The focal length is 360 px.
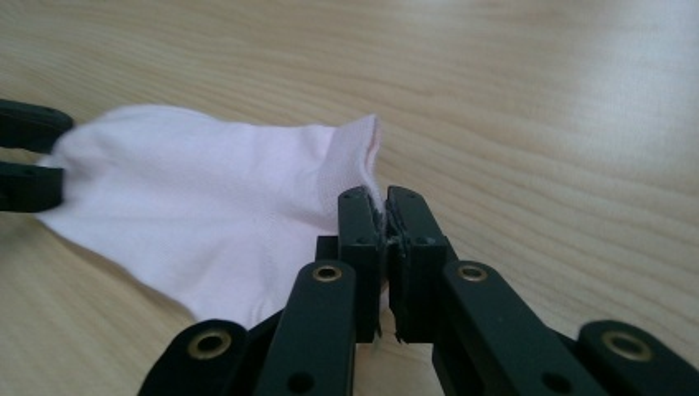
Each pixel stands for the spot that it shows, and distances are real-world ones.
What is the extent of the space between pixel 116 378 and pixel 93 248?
0.055 metres

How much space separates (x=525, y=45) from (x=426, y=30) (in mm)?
57

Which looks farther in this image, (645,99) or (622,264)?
(645,99)

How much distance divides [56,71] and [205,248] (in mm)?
228

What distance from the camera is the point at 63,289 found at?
0.482ft

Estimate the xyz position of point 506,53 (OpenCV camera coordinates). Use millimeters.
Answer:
(87, -79, 195)

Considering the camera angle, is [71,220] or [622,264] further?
[71,220]

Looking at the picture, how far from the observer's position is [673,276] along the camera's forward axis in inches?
4.62

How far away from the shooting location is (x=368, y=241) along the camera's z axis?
0.078m

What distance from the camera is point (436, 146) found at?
0.538 ft

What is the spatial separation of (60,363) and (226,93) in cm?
15.0

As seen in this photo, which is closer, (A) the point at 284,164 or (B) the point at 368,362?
(B) the point at 368,362

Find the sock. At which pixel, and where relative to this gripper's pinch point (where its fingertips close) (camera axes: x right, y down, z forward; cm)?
(205, 205), offset (-6.9, -0.3, 3.9)

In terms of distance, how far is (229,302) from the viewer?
0.112 metres

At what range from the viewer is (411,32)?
0.220 metres

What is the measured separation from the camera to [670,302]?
0.113m

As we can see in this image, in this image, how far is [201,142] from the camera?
163mm

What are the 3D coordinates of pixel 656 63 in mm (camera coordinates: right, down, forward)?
(151, -66, 175)
